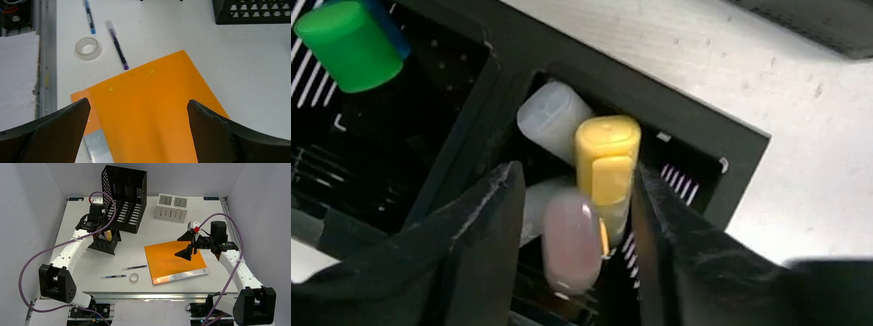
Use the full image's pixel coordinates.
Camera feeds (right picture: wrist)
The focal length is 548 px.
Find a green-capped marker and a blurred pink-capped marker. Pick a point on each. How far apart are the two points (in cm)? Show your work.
Green-capped marker: at (351, 42), depth ≈ 20.0 cm
Blurred pink-capped marker: at (570, 247), depth ≈ 19.6 cm
Offset across the image ≈ 11.0 cm
Depth offset = 20.0 - 19.6 = 0.4 cm
Total distance = sqrt(offset across the image^2 + depth offset^2) = sqrt(11.0^2 + 0.4^2) = 11.0 cm
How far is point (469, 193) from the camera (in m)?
0.119
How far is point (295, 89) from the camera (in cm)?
23.2
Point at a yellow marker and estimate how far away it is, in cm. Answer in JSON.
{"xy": [607, 156], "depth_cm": 19.3}
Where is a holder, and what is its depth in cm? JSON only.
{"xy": [509, 42], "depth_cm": 18.9}
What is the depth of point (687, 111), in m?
0.193
